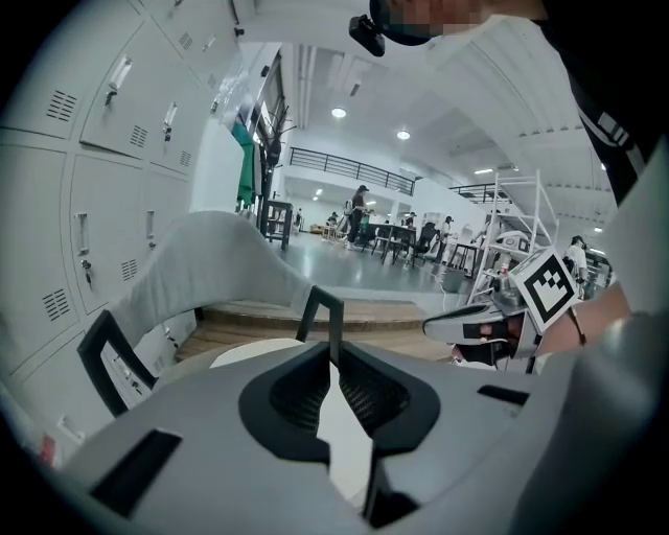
Checking: how far is the surface at <391, 229> from my camera right now?
Around 8.6 feet.
Checking: how far is the surface at <394, 294> from my camera right now?
Around 4.8 feet.
Checking: how far is the surface at <245, 130> from my camera right now?
Around 4.0 feet.
Checking: how far is the surface at <383, 139> from my camera right now?
Around 15.0 feet.
